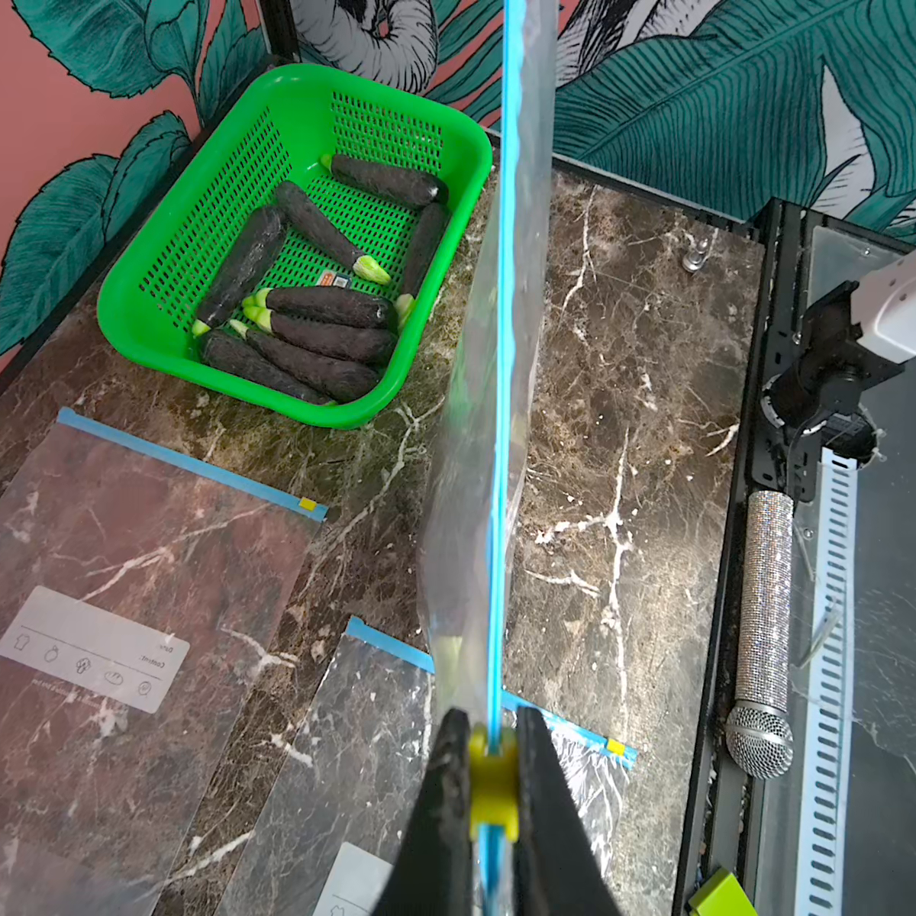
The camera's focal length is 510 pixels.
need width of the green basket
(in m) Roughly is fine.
Around 0.27 m
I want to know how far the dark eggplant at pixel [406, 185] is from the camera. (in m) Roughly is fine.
Around 0.60 m
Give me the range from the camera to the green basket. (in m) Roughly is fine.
Around 0.59 m
